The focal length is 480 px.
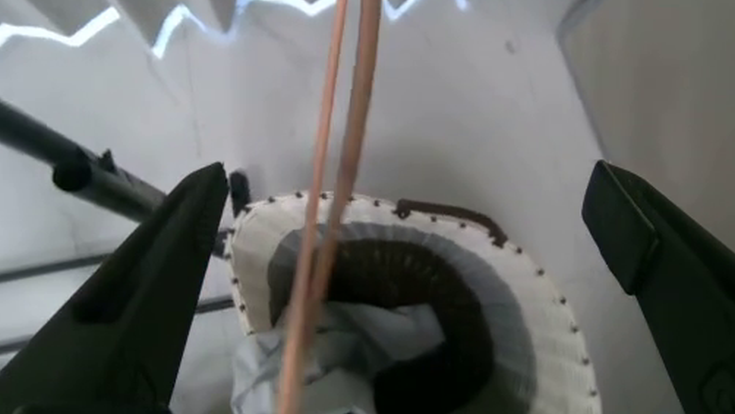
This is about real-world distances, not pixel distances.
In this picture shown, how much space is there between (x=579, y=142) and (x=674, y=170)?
0.751ft

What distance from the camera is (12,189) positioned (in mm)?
1030

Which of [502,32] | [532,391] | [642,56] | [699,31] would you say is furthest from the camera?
[502,32]

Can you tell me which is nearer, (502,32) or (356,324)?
(356,324)

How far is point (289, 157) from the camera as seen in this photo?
1084 mm

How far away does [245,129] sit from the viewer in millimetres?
1090

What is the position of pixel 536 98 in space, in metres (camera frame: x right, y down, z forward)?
(0.421, -0.270, 1.160)

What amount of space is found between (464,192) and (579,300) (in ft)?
1.148

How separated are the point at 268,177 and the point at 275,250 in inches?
14.67

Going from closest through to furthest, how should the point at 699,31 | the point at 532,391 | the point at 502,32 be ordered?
the point at 532,391 < the point at 699,31 < the point at 502,32

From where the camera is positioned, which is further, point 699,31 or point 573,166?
point 573,166

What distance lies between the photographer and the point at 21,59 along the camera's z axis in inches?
42.50

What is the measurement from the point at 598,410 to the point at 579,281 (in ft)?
1.704

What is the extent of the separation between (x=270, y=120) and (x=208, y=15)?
0.273m

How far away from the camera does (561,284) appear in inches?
41.91

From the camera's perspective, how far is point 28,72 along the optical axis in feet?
3.529

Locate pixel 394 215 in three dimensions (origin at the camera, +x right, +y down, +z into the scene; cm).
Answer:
(3.7, 1.1, 64.5)

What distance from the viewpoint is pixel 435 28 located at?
118.0 centimetres

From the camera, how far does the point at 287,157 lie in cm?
108.3

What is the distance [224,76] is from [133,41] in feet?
0.763

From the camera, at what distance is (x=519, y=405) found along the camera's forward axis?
0.760 m

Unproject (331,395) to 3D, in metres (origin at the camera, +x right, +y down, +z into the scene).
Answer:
(-0.043, 0.230, 0.586)

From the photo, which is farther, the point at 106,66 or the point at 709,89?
the point at 106,66
